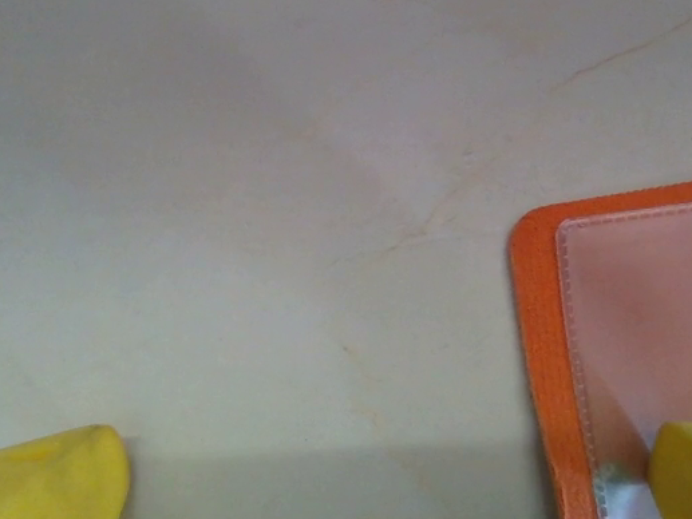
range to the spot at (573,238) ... 9.4 cm.
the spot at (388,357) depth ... 9.7 cm.
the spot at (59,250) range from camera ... 10.2 cm.
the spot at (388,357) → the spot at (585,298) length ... 3.8 cm.
